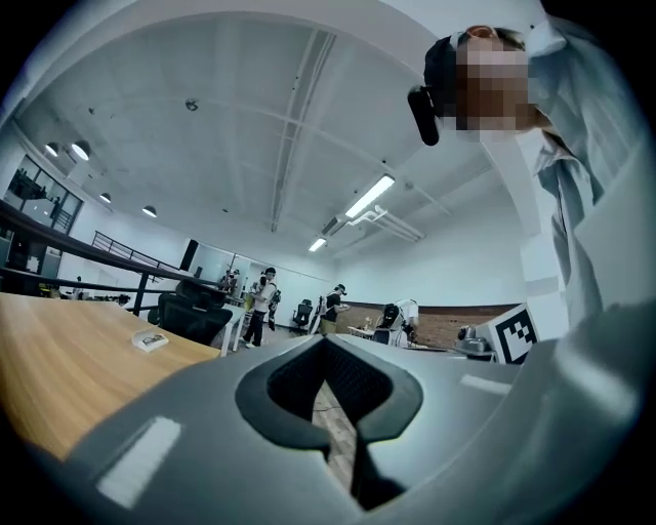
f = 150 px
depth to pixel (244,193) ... 164.1 in
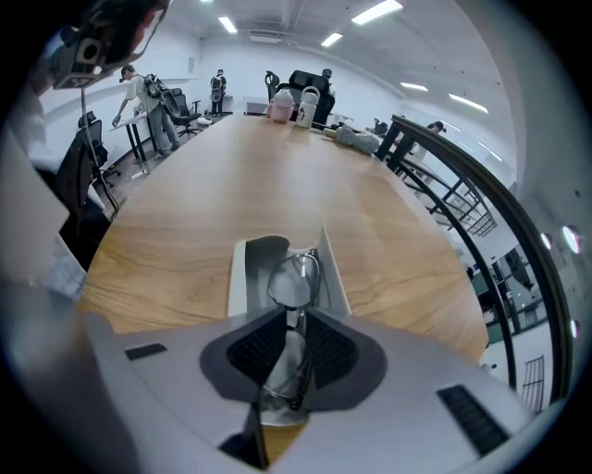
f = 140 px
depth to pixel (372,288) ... 6.5 in
